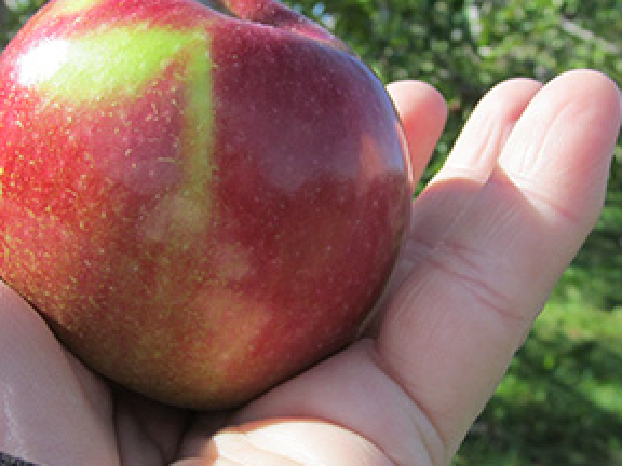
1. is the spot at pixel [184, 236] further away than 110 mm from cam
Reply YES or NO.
YES
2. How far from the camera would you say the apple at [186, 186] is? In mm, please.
198 mm
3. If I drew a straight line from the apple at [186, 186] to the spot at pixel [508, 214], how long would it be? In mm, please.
72 mm
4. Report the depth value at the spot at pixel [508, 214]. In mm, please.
232 mm
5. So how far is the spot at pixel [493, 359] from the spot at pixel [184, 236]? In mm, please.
68 mm
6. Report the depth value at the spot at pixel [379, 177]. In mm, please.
209 mm
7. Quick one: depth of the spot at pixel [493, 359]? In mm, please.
225 mm
